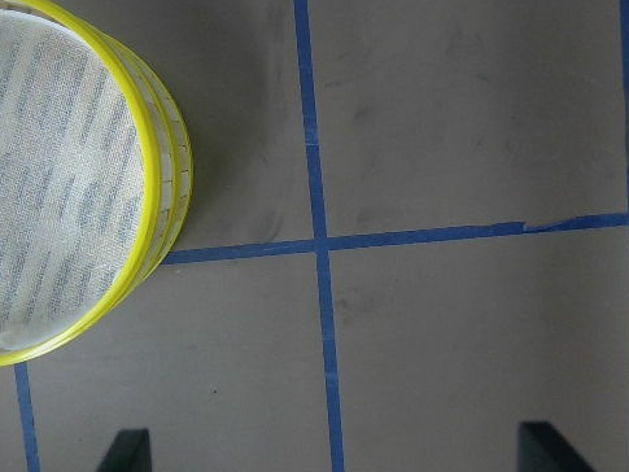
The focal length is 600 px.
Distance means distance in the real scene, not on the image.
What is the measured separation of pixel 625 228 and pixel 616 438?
0.167m

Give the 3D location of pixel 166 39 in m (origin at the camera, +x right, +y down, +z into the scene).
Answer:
(-0.109, -0.146, 0.435)

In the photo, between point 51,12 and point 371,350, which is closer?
point 51,12

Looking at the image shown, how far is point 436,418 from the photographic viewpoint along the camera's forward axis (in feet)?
1.578

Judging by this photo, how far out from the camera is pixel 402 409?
0.479 m

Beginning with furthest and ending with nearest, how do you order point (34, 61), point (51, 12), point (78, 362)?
1. point (78, 362)
2. point (34, 61)
3. point (51, 12)

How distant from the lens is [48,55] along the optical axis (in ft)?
1.145

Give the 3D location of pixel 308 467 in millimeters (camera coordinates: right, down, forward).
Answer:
(-5, 184, 484)

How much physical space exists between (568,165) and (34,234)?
1.243 feet

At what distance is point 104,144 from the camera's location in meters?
0.358

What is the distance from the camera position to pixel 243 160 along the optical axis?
1.473 feet

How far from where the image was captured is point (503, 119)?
1.475 feet

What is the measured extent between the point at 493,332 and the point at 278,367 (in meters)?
0.169

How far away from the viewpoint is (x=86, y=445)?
18.80 inches

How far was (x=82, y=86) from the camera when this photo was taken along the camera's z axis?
1.156ft

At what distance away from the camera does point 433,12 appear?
437 millimetres

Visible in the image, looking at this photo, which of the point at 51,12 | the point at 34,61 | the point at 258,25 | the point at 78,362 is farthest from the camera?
the point at 78,362

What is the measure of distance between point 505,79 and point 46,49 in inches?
12.48

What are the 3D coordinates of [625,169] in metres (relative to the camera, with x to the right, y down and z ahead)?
(0.233, -0.050, 0.457)

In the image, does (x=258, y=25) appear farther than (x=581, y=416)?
No

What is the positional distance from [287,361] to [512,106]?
258 mm

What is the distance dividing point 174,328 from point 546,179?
0.306 meters

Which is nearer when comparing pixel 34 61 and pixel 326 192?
pixel 34 61
